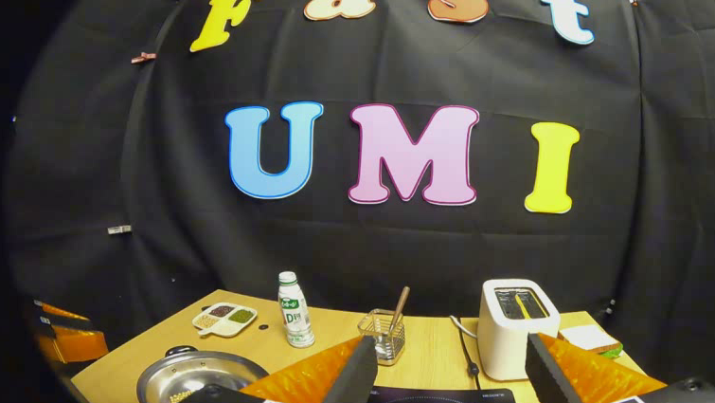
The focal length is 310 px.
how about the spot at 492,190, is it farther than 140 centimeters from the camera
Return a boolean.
false

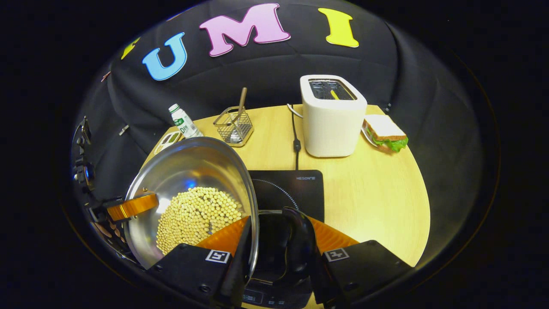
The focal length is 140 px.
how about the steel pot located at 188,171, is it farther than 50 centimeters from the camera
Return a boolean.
false

